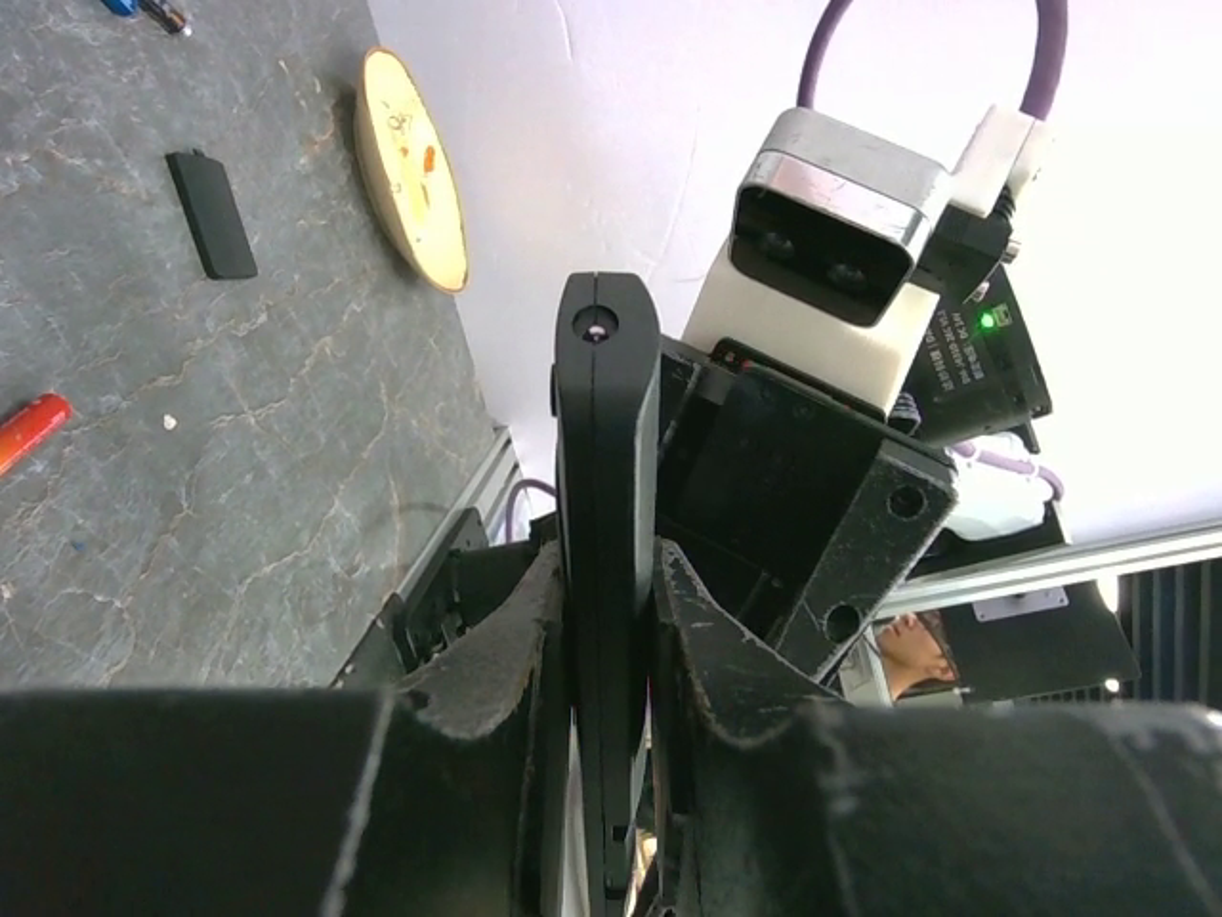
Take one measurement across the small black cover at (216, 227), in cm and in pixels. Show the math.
Actual size ~ 5.7 cm
Endpoints: (192, 154), (233, 277)
Apparent size = sqrt((233 - 192)**2 + (277 - 154)**2) = 130 px
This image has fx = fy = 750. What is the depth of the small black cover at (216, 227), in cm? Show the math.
Distance from the camera = focal length * actual size / apparent size = 750 * 5.7 / 130 = 32.9 cm
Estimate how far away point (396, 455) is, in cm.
51.6
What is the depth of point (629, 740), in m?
0.123
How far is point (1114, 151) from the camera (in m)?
0.708
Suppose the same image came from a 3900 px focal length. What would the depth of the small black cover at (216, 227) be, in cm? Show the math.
Distance from the camera = focal length * actual size / apparent size = 3900 * 5.7 / 130 = 171.0 cm
